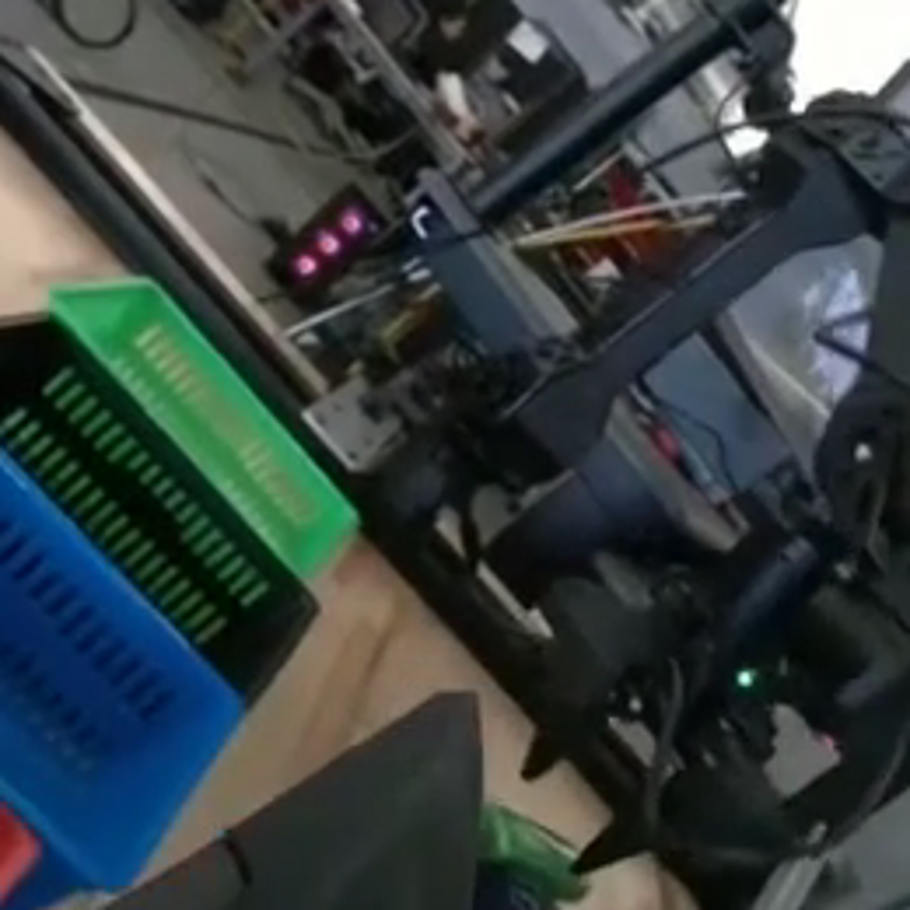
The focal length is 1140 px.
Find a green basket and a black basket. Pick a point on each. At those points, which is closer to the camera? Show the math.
Green basket: pixel (124, 320), depth ≈ 53.6 cm
Black basket: pixel (22, 376), depth ≈ 45.7 cm
Depths: 45.7 < 53.6
Closer: black basket
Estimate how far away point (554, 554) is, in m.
1.193
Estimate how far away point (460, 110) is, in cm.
410.2
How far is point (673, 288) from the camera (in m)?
0.696
